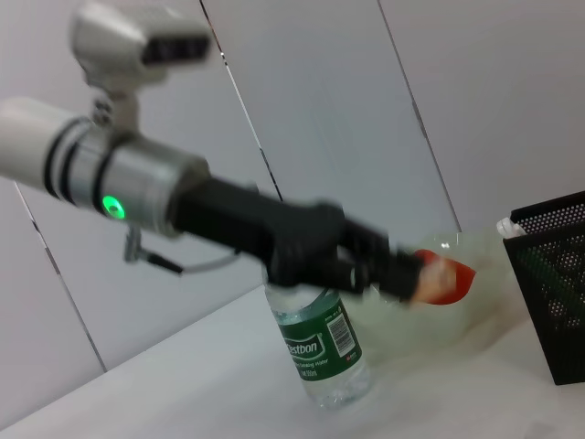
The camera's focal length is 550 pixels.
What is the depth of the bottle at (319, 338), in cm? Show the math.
True size ≈ 5.6 cm
Edge pixels: (289, 351), (350, 326)
Apparent size = √((350 - 289)² + (351 - 326)²) = 66 px
Distance = focal length · true size / apparent size = 550 · 5.6 / 66 = 46.7 cm
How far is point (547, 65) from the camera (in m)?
0.531
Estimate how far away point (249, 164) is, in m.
1.005
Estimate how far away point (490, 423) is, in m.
0.364
